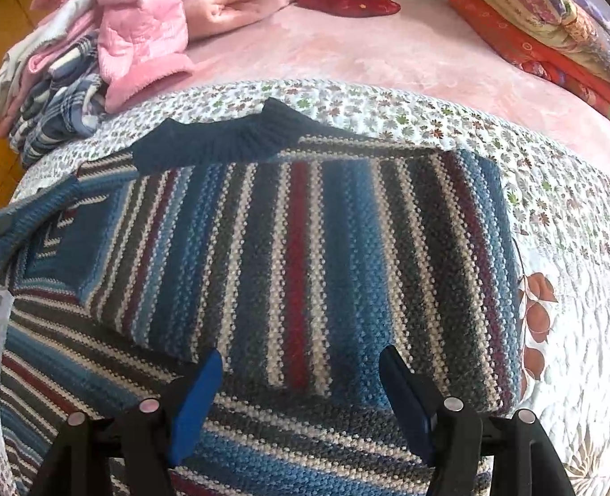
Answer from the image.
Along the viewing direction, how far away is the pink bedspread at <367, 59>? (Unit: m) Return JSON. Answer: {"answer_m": 0.302}
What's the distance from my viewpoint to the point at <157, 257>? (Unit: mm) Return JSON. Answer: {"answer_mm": 174}
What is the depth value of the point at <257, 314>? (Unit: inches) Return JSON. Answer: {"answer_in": 5.7}
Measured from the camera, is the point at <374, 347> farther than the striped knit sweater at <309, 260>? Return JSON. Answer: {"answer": false}
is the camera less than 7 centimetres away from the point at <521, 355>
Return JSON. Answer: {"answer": false}
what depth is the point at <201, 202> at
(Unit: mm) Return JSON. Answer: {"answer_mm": 187}
